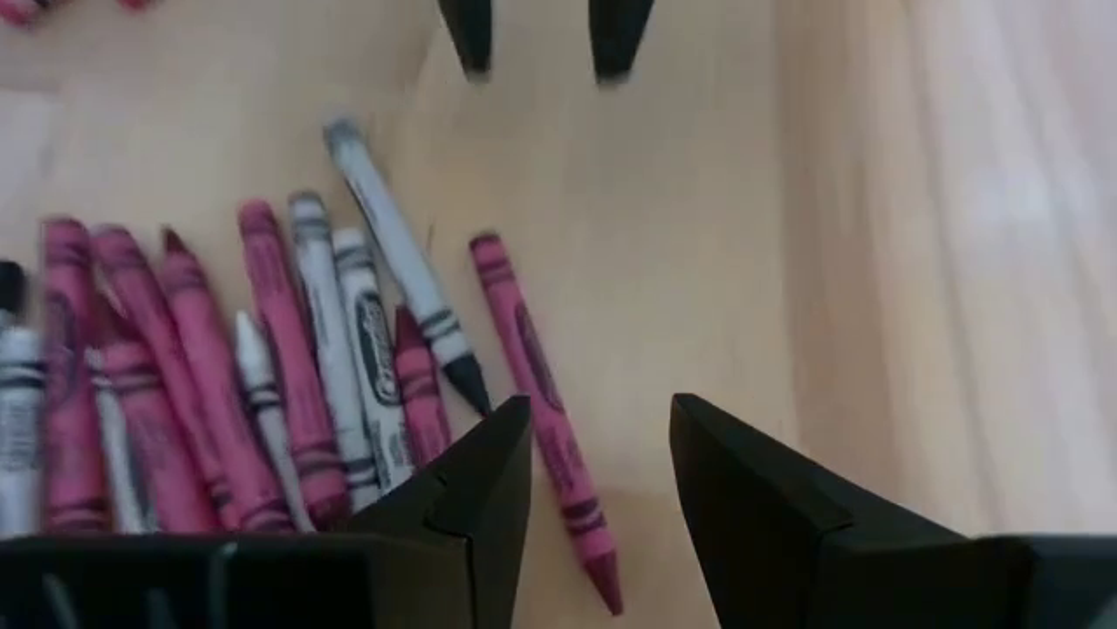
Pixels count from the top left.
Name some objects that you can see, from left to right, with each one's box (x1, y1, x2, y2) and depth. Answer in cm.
pink crayon: [44, 218, 110, 533], 11.4 cm
white crayon: [86, 348, 159, 535], 11.2 cm
pink crayon: [93, 225, 241, 529], 13.2 cm
pink crayon: [99, 297, 220, 533], 11.1 cm
pink crayon: [161, 229, 293, 531], 11.2 cm
white crayon: [236, 311, 316, 533], 12.5 cm
pink crayon: [239, 201, 349, 529], 11.6 cm
white crayon: [290, 192, 384, 512], 12.0 cm
white crayon: [326, 119, 473, 367], 13.6 cm
white crayon: [333, 229, 414, 493], 13.1 cm
pink crayon: [394, 306, 452, 467], 12.3 cm
pink crayon: [469, 232, 623, 615], 12.3 cm

